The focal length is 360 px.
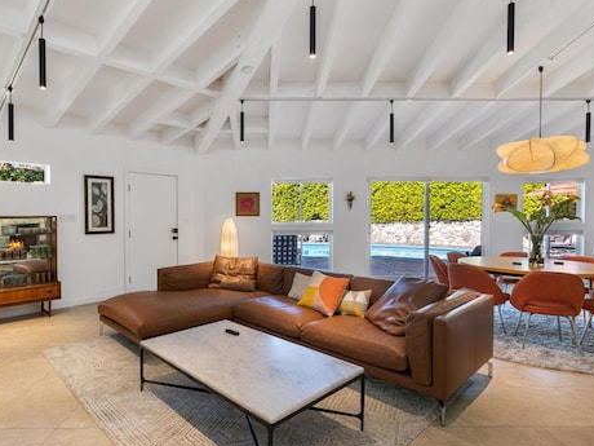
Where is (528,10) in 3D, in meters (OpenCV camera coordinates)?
(2.06, -1.91, 3.41)

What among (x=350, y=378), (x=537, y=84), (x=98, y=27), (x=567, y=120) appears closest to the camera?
(x=350, y=378)

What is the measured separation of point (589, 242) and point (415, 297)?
6.36 meters

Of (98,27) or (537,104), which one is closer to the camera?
(98,27)

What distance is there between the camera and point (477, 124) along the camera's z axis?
21.0ft

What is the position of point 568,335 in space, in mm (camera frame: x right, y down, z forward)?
(2887, 1194, 4272)

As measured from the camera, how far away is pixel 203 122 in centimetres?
542

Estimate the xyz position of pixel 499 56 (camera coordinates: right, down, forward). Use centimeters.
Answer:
(204, -171, 387)

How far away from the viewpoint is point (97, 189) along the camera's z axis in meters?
5.11

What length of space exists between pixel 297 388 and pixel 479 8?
358 cm

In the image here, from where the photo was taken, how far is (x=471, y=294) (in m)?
3.03

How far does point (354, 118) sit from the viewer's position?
5676mm

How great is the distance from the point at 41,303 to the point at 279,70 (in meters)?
4.31

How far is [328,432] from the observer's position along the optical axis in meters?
2.35

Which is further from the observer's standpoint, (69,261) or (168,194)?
(168,194)

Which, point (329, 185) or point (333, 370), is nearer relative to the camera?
point (333, 370)

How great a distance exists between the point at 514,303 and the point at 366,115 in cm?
340

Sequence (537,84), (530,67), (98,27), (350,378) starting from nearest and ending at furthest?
(350,378) → (98,27) → (530,67) → (537,84)

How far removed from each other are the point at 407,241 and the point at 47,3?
661 cm

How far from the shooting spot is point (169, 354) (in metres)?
2.46

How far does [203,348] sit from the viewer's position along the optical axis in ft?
8.47

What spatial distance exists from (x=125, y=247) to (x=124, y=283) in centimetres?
57

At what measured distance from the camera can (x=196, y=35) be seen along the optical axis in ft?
9.90
